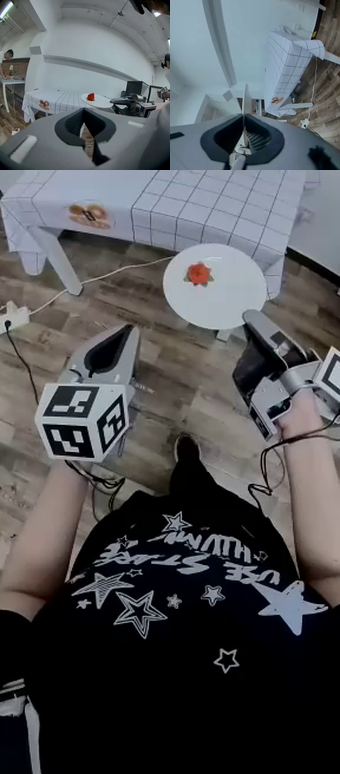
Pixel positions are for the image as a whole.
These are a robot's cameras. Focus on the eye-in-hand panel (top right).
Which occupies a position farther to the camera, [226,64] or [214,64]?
[226,64]

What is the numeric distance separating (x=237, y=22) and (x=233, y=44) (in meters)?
0.284

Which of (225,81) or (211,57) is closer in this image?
(211,57)

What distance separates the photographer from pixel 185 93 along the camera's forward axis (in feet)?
3.951

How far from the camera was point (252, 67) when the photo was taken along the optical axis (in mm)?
1072

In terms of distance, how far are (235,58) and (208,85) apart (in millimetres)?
858

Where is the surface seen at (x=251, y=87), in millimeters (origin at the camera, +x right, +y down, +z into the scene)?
(-63, 56, 1389)

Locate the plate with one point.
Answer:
(246,98)

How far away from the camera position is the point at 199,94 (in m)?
1.228

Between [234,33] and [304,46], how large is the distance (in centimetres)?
76.7

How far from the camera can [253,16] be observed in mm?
511

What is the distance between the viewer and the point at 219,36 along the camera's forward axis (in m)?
0.655

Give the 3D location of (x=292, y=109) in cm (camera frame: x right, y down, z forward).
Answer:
(46.3, 30.7, 78.8)

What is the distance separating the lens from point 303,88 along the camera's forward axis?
1.070 m

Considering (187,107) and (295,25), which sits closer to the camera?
(295,25)

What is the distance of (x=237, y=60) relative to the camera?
96.4 centimetres

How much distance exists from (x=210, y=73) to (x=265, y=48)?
3.132ft

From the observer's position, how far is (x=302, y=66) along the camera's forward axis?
31.1 cm
